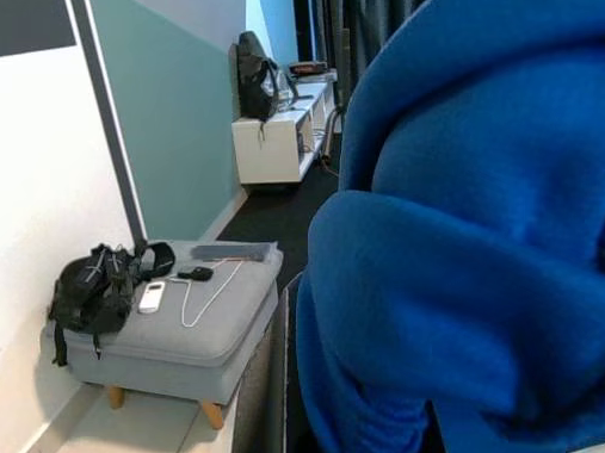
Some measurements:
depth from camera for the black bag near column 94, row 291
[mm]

1044 millimetres

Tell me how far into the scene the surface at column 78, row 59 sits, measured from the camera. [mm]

1211 millimetres

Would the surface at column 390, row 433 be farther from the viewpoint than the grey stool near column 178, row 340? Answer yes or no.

no

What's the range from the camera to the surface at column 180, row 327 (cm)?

105.7 centimetres

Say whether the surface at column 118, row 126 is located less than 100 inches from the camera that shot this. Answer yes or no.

yes

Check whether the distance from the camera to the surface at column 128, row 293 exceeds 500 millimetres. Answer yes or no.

yes

